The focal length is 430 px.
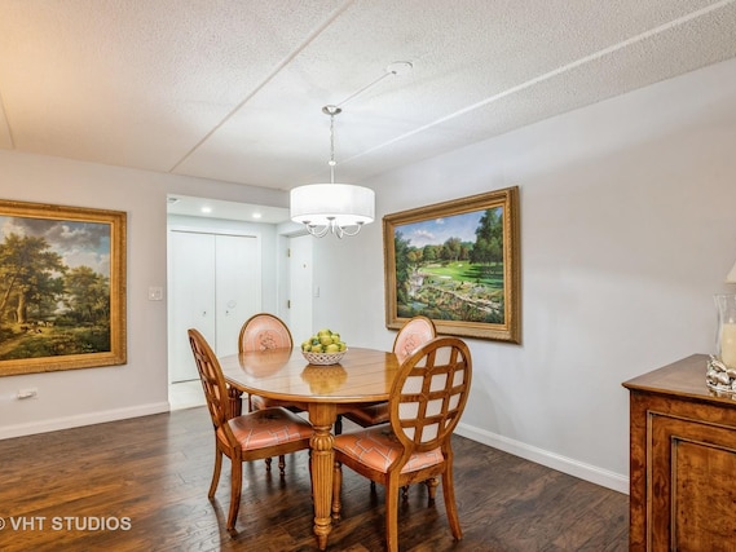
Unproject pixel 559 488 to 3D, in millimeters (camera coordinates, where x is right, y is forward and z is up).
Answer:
(1116, 2503, -1240)

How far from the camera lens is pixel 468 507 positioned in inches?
89.6

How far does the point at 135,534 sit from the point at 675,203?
318 centimetres

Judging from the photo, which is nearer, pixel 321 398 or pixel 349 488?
pixel 321 398

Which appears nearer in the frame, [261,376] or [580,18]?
[580,18]

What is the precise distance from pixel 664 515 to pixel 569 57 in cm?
197

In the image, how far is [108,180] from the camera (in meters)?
3.74

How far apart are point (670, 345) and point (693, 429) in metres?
1.03

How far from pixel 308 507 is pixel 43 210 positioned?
10.4 ft

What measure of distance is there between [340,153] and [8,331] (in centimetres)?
300

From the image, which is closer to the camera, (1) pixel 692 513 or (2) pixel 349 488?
(1) pixel 692 513

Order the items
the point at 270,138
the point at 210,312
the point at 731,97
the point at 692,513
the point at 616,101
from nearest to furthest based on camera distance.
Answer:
the point at 692,513
the point at 731,97
the point at 616,101
the point at 270,138
the point at 210,312

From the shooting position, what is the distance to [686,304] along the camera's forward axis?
222 centimetres

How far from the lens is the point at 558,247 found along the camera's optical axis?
277cm

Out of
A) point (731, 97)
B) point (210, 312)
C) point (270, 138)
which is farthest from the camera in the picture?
point (210, 312)

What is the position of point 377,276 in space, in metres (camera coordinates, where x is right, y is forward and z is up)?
(0.09, 4.19, 0.00)

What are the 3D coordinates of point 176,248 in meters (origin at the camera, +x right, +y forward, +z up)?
(-2.36, 5.20, 0.33)

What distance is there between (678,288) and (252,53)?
2.44 metres

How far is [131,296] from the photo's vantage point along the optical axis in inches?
152

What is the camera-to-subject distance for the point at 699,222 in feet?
7.16

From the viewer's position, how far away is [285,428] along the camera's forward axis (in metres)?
2.17

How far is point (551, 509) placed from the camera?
226 cm

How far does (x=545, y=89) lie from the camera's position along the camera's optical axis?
241cm
